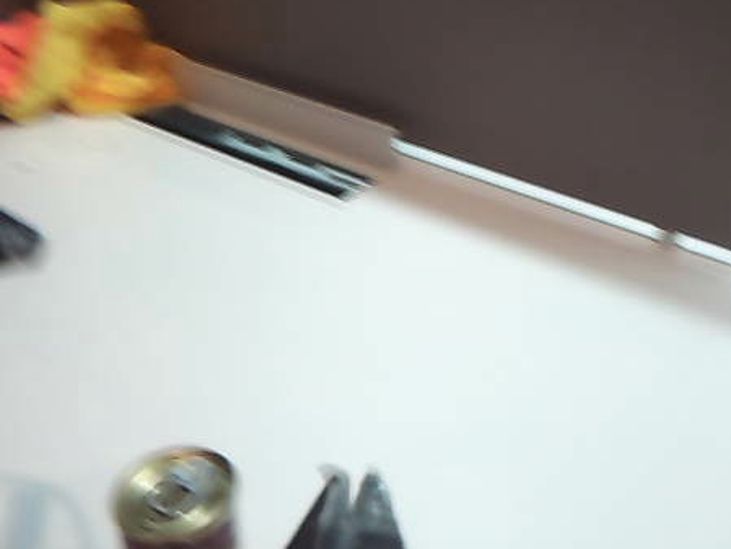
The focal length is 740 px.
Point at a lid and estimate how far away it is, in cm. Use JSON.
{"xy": [173, 497], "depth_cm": 33.8}
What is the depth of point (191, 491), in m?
0.34
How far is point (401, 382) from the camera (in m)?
0.57
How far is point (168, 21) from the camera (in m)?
1.03
